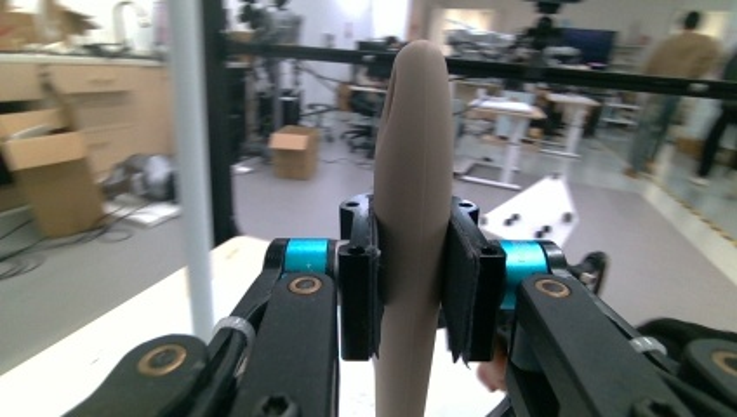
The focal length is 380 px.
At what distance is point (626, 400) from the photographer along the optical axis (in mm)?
46

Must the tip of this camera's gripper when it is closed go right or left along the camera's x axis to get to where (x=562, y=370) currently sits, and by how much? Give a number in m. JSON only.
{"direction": "right", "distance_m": 0.018}

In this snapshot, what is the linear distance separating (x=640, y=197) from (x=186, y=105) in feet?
13.58

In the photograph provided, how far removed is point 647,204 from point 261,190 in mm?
3273

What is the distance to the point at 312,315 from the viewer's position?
6.2 cm

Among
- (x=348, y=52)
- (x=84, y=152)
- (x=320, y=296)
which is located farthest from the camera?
(x=84, y=152)

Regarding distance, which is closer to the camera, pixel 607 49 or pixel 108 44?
pixel 108 44

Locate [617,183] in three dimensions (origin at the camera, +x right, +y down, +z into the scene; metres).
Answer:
(2.537, -0.255, 3.816)

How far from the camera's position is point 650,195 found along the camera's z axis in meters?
3.48

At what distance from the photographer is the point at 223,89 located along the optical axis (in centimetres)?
127.3

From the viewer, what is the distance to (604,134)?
467.0 cm

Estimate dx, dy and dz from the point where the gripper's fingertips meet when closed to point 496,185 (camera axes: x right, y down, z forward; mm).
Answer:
(1133, -216, 3267)

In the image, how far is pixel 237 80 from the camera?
3.44 metres

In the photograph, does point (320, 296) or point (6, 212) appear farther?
point (6, 212)

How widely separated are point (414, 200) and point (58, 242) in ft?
7.67

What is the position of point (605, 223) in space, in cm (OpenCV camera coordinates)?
(177.5, 11.2, 280.9)

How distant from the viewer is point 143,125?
2.70 metres

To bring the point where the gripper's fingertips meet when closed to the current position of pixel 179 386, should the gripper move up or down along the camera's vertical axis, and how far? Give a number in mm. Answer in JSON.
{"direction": "down", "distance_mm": 16}

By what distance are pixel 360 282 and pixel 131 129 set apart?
308.2cm

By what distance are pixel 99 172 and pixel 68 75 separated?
0.58 meters

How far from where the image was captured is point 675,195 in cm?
332.9

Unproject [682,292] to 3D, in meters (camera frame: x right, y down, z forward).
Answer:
(1.664, 0.449, 1.985)

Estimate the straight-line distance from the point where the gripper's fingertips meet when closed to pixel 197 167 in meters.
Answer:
0.19

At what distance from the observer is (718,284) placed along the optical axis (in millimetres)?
2106

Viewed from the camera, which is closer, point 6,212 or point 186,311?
point 186,311

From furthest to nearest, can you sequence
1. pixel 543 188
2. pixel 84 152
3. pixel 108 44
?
1. pixel 108 44
2. pixel 84 152
3. pixel 543 188

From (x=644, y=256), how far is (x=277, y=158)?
102.39 inches
